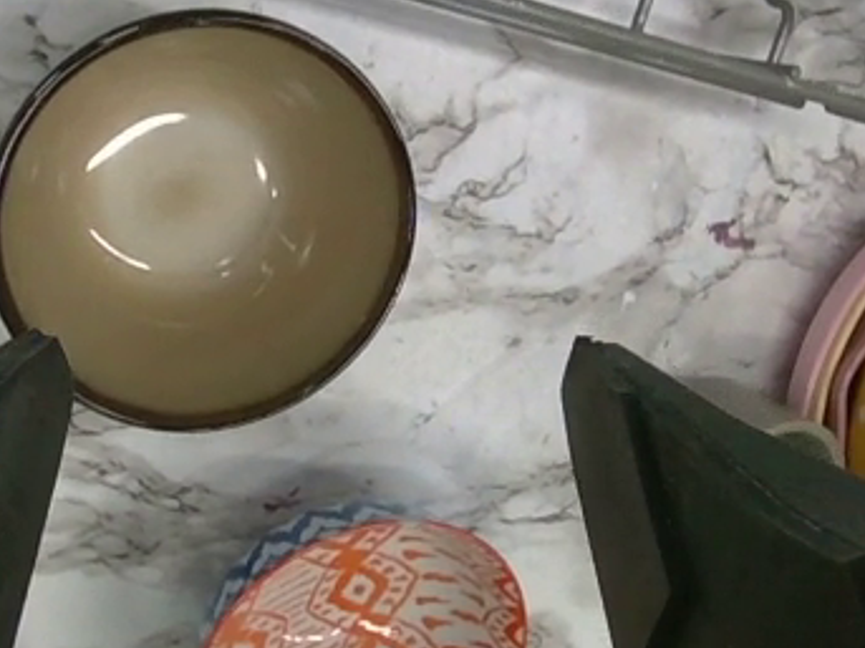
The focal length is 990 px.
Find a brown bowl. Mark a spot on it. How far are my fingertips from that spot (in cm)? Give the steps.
Where the fingertips would meet: pixel (314, 364), depth ≈ 14.9 cm
Brown bowl: pixel (203, 202), depth ≈ 31.1 cm
Forward = object depth - fingertip depth = 31.1 - 14.9 = 16.2 cm
Right of the fingertips ≈ -4.2 cm
Down from the fingertips ≈ -3.0 cm
Straight-line distance = sqrt(forward^2 + right^2 + down^2) = sqrt(16.2^2 + (-4.2)^2 + (-3.0)^2) = 17.0 cm
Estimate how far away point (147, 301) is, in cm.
29.7
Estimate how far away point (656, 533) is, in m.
0.107
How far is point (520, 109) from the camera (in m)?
0.344
